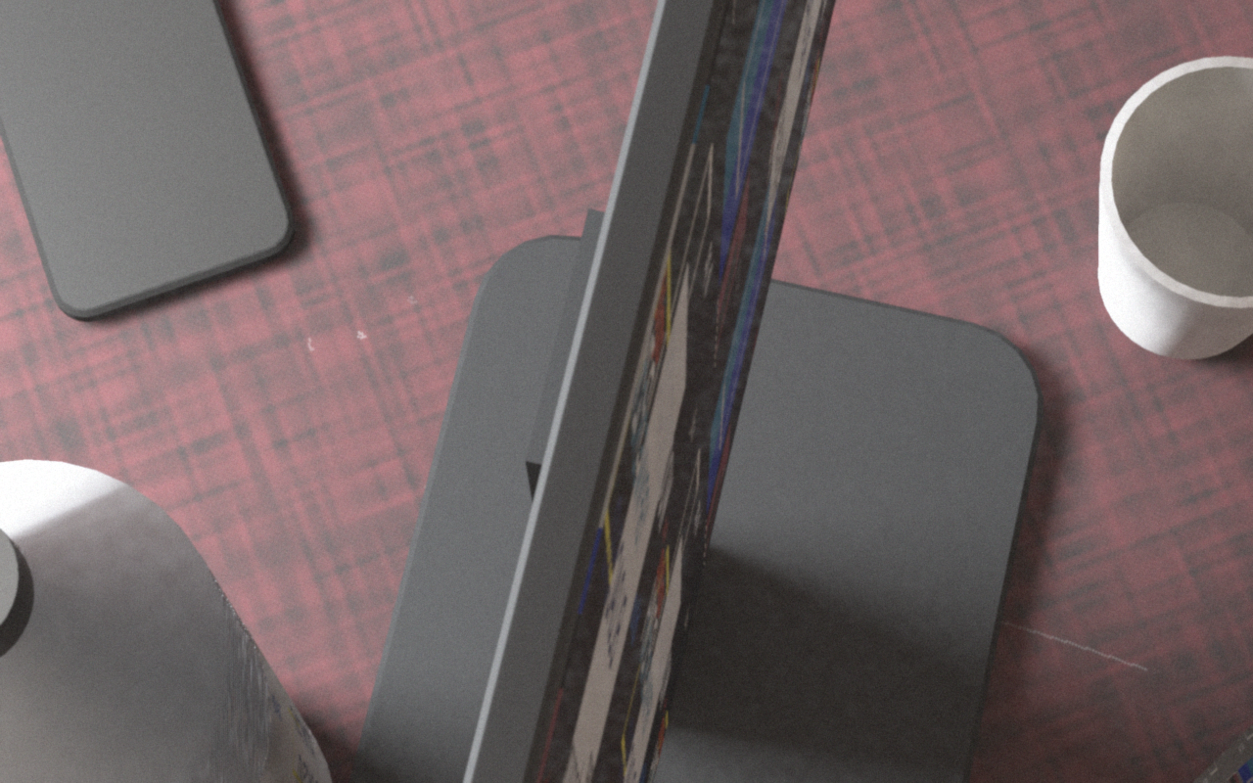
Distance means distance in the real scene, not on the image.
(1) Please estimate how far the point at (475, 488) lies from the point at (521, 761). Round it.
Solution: 21 in.
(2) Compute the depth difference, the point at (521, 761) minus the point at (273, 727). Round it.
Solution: -15 in.
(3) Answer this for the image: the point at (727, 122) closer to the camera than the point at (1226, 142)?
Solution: Yep.
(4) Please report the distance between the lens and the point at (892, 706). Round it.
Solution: 35 in.
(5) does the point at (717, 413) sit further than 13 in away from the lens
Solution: Yep.
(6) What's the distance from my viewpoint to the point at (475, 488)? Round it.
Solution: 36 in.
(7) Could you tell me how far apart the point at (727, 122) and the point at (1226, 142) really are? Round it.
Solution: 18 in.
